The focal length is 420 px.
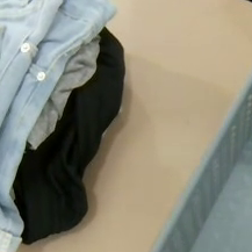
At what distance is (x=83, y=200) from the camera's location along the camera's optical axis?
16.19 inches

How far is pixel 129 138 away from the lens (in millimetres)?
478

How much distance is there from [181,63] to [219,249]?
9.13 inches

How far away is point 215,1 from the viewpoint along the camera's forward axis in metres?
0.558

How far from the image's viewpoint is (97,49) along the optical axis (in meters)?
0.421

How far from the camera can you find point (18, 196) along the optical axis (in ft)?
1.351

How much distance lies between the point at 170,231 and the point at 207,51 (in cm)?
28.7

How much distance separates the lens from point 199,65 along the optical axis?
1.671 ft

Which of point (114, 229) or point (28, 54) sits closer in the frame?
point (28, 54)

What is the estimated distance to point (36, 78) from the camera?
1.215 feet

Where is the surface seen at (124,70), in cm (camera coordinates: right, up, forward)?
(-0.3, 6.9, 52.4)

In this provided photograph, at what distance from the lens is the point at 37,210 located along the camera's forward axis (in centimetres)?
40.5

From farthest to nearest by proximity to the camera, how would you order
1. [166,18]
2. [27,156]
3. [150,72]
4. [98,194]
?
[166,18]
[150,72]
[98,194]
[27,156]

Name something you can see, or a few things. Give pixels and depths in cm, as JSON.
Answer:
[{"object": "black garment", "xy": [69, 149], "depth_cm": 41.6}]

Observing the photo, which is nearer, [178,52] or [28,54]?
[28,54]

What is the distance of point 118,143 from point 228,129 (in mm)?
167

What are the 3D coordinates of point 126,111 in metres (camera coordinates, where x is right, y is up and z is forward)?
(0.000, 0.016, 0.495)

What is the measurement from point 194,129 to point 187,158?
0.036m
